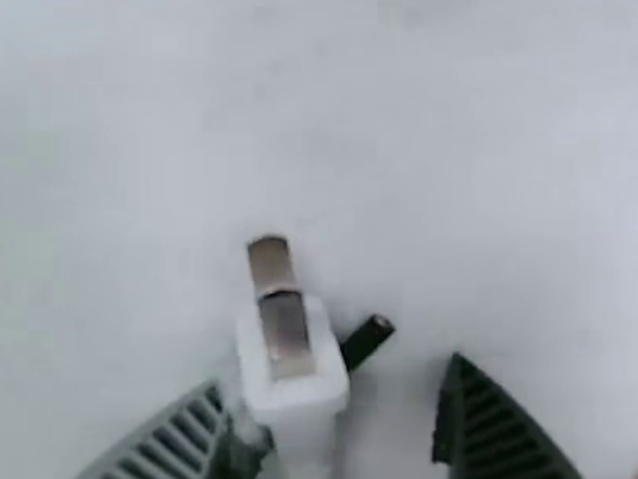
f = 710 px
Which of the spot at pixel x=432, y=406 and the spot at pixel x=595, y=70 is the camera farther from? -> the spot at pixel x=432, y=406
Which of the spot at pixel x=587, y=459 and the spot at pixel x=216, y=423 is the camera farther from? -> the spot at pixel x=587, y=459
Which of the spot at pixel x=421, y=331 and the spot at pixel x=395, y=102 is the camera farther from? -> the spot at pixel x=421, y=331
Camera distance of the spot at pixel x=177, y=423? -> 0.109 metres
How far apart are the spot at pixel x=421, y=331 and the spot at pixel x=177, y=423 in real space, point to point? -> 0.042 metres
